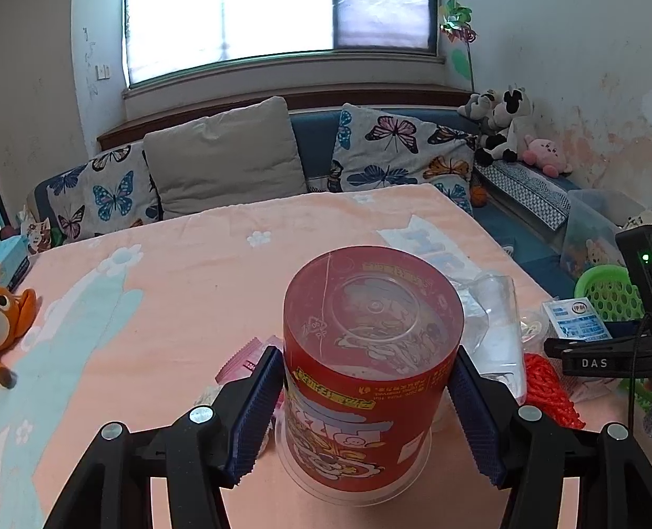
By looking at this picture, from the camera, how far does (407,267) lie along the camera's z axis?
10.5cm

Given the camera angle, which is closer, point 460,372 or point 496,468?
point 496,468

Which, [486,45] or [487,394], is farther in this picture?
[486,45]

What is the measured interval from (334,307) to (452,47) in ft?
6.127

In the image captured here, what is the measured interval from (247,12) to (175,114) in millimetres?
830

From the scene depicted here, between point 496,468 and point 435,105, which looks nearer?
point 496,468

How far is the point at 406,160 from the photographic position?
1.173 metres

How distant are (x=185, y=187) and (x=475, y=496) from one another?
124.9 centimetres

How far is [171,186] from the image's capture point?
114.4 centimetres

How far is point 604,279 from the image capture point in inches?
13.69

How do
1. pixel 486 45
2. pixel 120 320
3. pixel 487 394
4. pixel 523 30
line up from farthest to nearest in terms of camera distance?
pixel 486 45, pixel 523 30, pixel 120 320, pixel 487 394

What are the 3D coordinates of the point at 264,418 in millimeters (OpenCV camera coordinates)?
(-19, 46, 89)

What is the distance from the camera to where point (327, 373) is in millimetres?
80

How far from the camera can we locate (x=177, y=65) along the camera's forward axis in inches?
63.01

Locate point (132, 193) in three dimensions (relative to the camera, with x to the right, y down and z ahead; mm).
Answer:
(-780, -283, 1108)

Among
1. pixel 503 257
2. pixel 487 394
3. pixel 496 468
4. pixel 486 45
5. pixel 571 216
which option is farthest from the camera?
pixel 486 45

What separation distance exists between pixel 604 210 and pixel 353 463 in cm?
118.7

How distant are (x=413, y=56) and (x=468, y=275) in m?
1.906

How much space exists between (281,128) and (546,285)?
103.9 centimetres

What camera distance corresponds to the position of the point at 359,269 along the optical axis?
0.106 m

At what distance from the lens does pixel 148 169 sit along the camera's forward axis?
112.0 centimetres

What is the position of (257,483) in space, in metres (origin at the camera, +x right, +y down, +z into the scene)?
(-0.056, 0.163, 0.200)

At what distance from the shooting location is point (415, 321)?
0.089 meters
